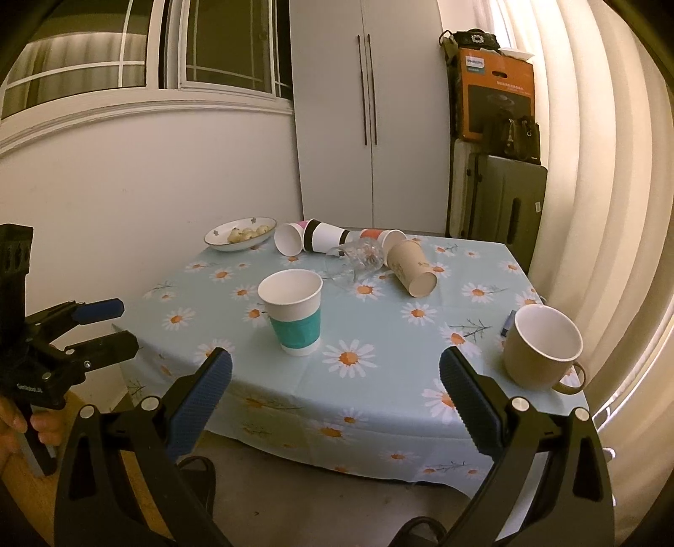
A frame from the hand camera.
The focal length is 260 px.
Looking through the camera, the spot at pixel (x=407, y=229) is about 1691mm away.
The spot at pixel (x=169, y=276) and the spot at pixel (x=162, y=157) differ in depth, and the closer of them is the spot at pixel (x=169, y=276).
Given the spot at pixel (x=401, y=193) and the spot at pixel (x=137, y=421), the farther one from the lens is the spot at pixel (x=401, y=193).
From where the picture was taken, the spot at pixel (x=172, y=243) is about 812mm away.
As far as I can tell, the spot at pixel (x=178, y=125) is 704mm from the camera.
